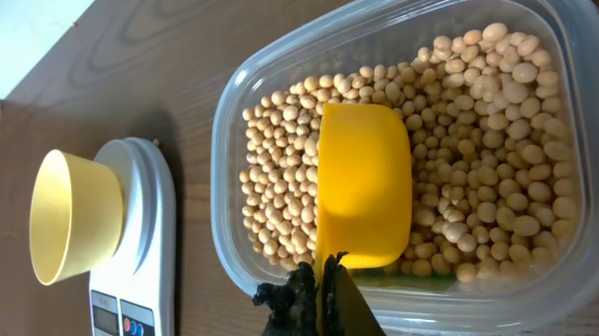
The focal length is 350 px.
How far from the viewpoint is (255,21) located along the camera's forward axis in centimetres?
28.8

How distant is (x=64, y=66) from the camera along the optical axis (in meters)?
0.618

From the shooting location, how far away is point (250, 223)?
0.175 meters

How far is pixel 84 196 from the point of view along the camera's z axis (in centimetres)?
28.9

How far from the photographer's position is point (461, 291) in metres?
0.110

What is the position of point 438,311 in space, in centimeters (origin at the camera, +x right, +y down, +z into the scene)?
(4.4, 4.6, 10.9)

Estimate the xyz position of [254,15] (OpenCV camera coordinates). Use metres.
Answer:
(-0.037, -0.125, 0.290)

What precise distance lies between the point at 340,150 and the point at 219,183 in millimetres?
79

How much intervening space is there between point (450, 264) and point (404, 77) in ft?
0.248

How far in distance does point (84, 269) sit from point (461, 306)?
31.4 centimetres

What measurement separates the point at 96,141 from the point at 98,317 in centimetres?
23.2

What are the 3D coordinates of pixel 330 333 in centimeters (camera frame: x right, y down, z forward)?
(0.6, 3.2, 6.7)

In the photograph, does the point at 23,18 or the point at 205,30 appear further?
the point at 23,18

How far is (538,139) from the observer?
11.3 cm

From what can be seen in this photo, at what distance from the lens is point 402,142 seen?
0.426ft

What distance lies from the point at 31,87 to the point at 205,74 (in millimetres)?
641

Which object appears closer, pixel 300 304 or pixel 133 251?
pixel 300 304

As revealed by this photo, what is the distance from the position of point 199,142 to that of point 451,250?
25.3 cm

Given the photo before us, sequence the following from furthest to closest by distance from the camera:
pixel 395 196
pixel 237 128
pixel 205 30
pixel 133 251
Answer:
pixel 205 30 > pixel 133 251 > pixel 237 128 > pixel 395 196

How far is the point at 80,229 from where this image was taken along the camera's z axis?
282mm

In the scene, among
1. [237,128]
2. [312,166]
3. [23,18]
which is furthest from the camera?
[23,18]

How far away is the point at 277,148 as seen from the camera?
17.4cm
